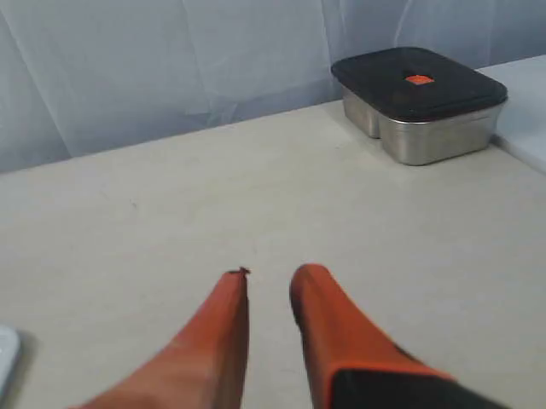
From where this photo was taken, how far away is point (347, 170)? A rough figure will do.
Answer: Point (347, 170) sits about 51 cm away.
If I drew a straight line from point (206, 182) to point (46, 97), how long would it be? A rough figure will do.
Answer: They're about 31 cm apart.
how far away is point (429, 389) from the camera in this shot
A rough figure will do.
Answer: Approximately 6 cm.
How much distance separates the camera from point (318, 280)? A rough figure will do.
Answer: I'd estimate 11 cm.
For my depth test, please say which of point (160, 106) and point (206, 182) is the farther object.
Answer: Point (160, 106) sits farther back.
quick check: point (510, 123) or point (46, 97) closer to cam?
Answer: Point (510, 123) is in front.
